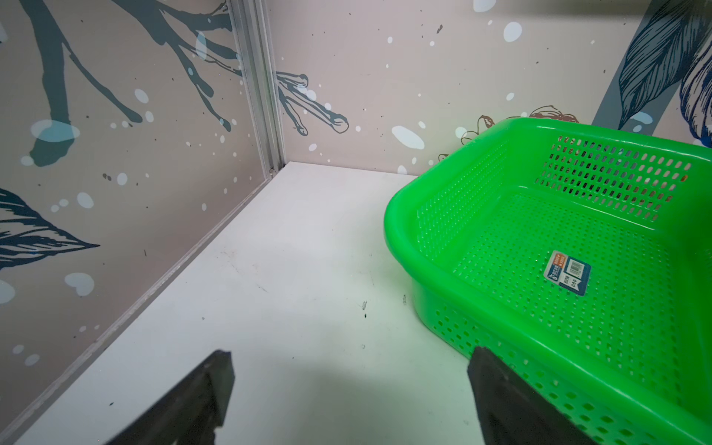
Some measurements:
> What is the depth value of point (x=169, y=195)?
approximately 0.325 m
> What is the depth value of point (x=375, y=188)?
approximately 0.406 m
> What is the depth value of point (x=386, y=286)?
approximately 0.255 m
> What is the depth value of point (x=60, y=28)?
approximately 0.211 m
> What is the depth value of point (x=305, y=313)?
approximately 0.233 m
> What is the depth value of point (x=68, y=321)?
approximately 0.239 m
